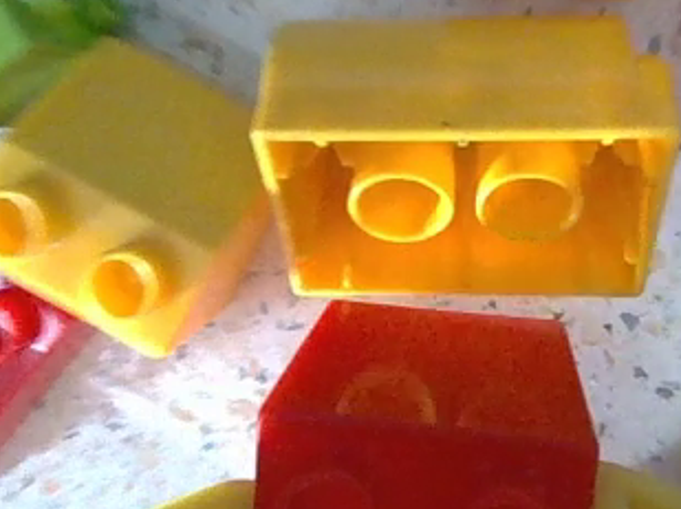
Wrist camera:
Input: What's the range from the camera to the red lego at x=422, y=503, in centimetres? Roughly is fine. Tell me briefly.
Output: The distance from the camera to the red lego at x=422, y=503 is 8 centimetres.
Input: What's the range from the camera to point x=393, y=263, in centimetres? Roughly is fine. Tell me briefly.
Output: The distance from the camera to point x=393, y=263 is 12 centimetres.
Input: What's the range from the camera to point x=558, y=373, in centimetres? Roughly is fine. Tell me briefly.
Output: The distance from the camera to point x=558, y=373 is 9 centimetres.
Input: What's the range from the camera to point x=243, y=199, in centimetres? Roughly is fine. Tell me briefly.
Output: The distance from the camera to point x=243, y=199 is 11 centimetres.
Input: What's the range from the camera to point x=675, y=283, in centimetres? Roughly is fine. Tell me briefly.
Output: The distance from the camera to point x=675, y=283 is 13 centimetres.
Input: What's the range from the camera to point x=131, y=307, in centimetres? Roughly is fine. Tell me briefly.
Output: The distance from the camera to point x=131, y=307 is 11 centimetres.
